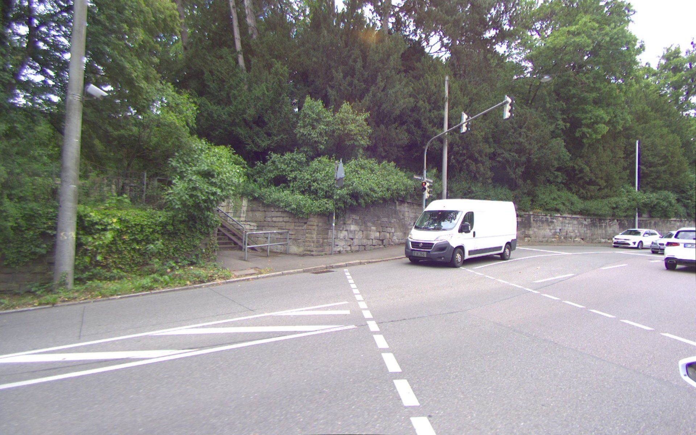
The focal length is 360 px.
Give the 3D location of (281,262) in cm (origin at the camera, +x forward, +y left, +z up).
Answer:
(1175, 229, -134)

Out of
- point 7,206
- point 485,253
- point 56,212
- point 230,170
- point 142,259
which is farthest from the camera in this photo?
point 485,253

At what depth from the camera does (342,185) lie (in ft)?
48.5

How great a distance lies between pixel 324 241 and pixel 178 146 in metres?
6.08

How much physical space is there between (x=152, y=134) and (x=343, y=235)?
8.08m

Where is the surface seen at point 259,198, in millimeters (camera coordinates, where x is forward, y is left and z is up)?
(15187, 3899, 897)

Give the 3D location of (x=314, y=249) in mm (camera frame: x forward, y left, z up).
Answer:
(13752, 1384, -1094)

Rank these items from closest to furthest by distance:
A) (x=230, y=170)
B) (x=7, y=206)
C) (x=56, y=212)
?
(x=7, y=206) → (x=56, y=212) → (x=230, y=170)

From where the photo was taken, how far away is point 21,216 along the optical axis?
821cm

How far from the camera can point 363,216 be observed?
623 inches

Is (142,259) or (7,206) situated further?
(142,259)

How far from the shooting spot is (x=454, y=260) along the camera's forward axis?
13.7 m

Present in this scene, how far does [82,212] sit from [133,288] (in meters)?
2.28

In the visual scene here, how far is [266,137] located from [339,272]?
9.29m

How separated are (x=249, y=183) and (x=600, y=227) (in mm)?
30275

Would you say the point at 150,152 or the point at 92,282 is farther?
the point at 150,152

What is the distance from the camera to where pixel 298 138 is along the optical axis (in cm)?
1609

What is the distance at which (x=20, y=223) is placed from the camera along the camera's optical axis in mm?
8078

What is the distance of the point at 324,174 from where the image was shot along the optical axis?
47.7ft

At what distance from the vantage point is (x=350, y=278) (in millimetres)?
9466

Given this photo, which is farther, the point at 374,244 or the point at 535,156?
the point at 535,156

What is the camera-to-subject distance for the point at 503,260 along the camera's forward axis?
14.1m

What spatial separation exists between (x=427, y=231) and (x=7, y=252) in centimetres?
1181
